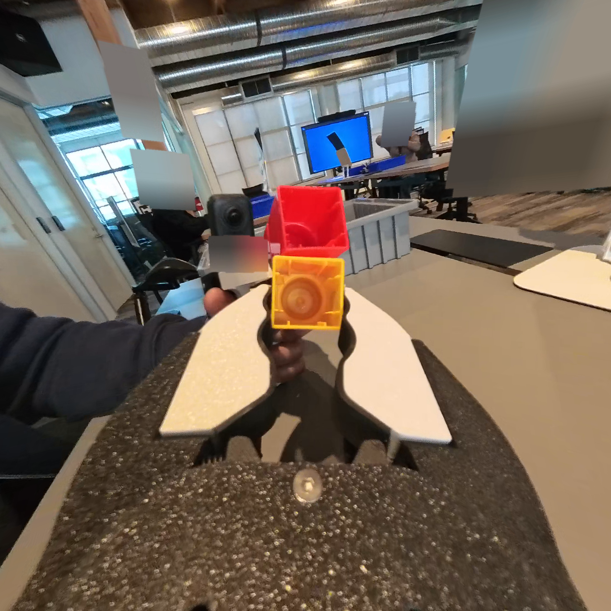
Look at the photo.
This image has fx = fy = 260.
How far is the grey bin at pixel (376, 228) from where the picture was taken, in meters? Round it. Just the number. 0.49
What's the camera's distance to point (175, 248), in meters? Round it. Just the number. 2.18
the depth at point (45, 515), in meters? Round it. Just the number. 0.21
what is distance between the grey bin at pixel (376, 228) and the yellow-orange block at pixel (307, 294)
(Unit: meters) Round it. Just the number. 0.42
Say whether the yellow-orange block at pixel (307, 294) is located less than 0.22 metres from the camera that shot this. yes
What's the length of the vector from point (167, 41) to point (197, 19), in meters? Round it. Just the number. 0.50
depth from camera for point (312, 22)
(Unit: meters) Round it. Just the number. 3.79
